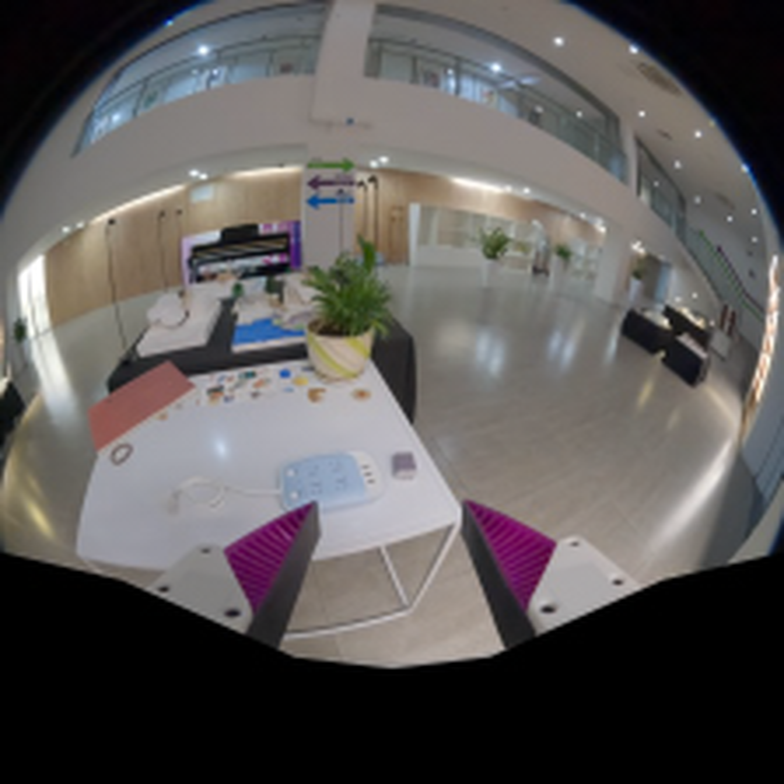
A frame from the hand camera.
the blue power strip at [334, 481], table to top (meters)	0.04
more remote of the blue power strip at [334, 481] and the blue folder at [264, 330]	blue folder
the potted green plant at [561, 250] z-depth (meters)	5.38
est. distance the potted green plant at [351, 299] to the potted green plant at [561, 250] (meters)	6.65
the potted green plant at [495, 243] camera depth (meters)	4.77
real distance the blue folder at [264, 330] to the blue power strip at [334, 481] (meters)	0.77
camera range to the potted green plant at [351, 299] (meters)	0.70
